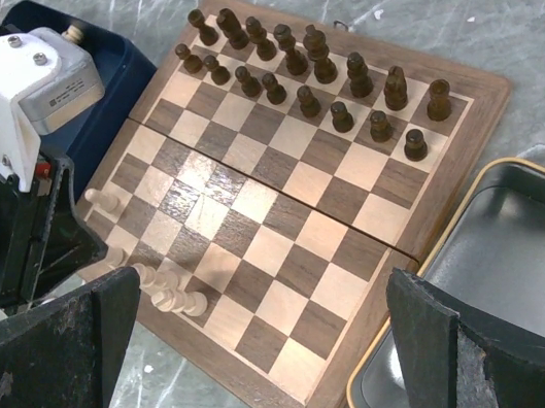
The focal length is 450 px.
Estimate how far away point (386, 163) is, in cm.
32.2
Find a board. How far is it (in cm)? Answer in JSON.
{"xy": [281, 208], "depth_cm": 33.9}
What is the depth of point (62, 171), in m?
0.24
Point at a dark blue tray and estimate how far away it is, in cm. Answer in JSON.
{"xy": [83, 136], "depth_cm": 38.8}
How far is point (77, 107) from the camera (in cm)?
22.0
